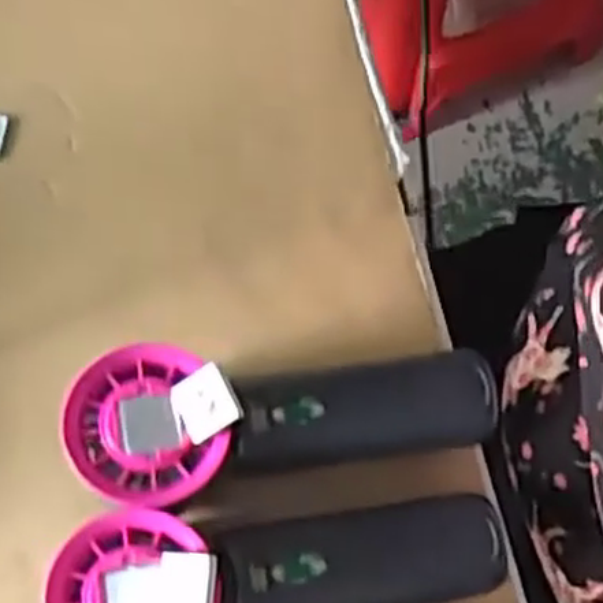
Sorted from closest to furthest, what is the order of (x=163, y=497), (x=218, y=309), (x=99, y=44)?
(x=163, y=497) < (x=218, y=309) < (x=99, y=44)

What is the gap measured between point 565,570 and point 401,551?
7.5 centimetres

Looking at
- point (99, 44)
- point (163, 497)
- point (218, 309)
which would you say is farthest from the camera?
point (99, 44)

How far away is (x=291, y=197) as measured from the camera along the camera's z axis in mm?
422

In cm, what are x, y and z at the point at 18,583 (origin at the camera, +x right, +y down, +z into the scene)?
(-10.8, 10.8, 36.5)

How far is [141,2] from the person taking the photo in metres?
0.453

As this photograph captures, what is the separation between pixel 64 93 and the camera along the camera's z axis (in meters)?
0.439

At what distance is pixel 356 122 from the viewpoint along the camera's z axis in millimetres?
441

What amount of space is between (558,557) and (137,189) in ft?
0.762

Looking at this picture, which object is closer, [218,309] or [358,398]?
[358,398]

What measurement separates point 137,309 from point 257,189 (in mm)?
74

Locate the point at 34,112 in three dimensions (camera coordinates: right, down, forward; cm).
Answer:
(-11.8, -8.3, 43.8)

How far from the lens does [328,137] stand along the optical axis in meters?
0.437

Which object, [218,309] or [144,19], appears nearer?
[218,309]

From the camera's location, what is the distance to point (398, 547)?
1.121 feet

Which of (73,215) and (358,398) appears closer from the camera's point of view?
(358,398)

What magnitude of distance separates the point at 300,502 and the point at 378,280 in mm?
96

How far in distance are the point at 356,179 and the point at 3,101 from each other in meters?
0.159

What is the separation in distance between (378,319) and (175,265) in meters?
0.088

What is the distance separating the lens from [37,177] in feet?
1.407

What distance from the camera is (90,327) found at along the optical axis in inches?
15.72

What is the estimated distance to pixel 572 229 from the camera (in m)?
0.435

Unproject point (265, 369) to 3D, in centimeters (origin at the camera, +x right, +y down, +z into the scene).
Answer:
(-1.4, 2.8, 39.1)
